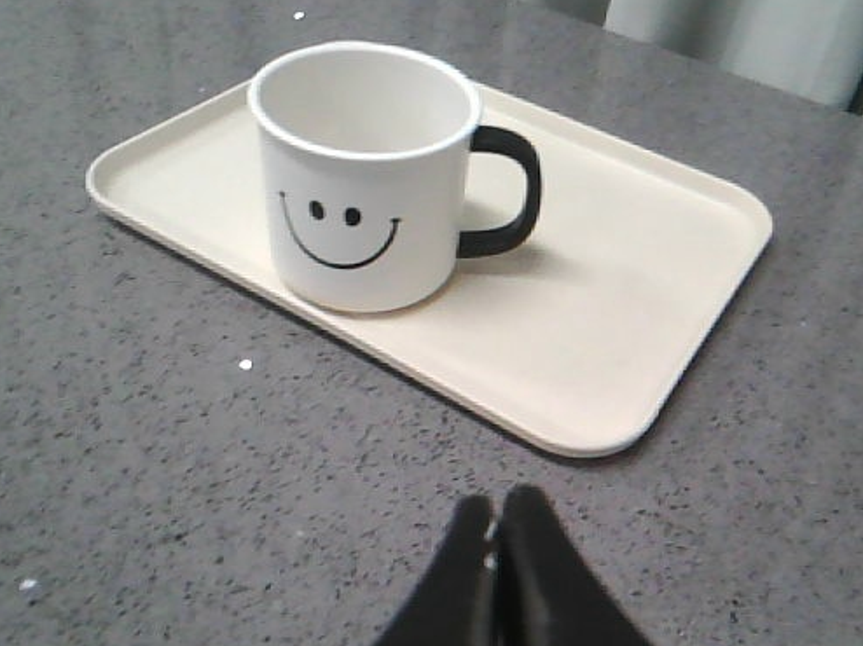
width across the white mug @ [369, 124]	113 millimetres
